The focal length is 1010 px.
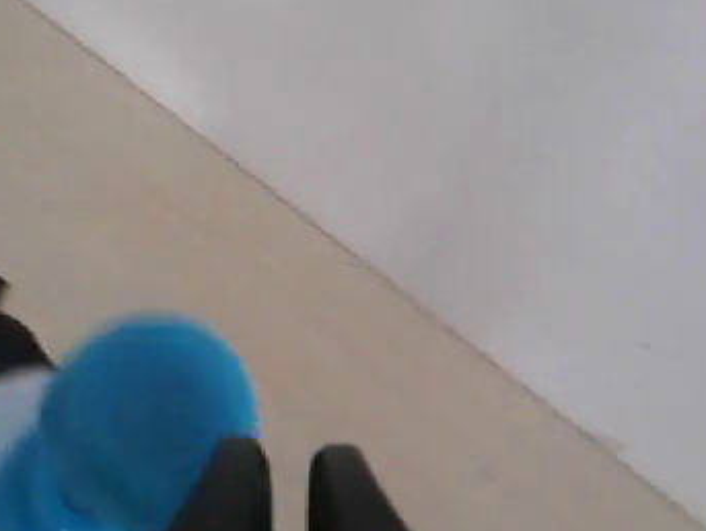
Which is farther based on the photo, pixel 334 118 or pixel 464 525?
pixel 334 118

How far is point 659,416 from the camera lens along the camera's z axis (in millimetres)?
485

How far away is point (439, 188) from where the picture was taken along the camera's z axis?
502mm

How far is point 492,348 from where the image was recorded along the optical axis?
531mm

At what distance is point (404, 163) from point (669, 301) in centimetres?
14.3

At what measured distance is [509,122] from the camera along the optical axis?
1.496ft

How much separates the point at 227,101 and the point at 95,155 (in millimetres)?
81

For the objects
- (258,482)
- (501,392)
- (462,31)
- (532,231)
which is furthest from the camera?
(501,392)

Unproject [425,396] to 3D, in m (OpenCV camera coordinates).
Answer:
(0.035, 0.064, 0.504)

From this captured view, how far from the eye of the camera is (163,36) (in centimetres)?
57.6

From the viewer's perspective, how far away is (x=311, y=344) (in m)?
0.509

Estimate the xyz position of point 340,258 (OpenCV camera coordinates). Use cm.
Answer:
(-0.7, -0.4, 56.1)

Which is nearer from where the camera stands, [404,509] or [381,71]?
[404,509]

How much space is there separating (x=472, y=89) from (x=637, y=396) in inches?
6.45

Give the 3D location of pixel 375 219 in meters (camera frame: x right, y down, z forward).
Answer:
(0.012, -0.025, 0.543)

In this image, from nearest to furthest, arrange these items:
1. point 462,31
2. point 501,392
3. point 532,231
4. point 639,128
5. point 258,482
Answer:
point 258,482 → point 639,128 → point 462,31 → point 532,231 → point 501,392

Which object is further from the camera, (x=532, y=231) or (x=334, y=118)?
(x=334, y=118)

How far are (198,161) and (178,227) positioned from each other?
60mm

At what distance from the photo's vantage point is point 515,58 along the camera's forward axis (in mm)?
438

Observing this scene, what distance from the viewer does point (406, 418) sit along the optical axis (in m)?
0.491

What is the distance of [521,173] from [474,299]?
84 millimetres

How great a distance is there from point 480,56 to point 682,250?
0.119 meters

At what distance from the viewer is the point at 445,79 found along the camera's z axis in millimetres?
467
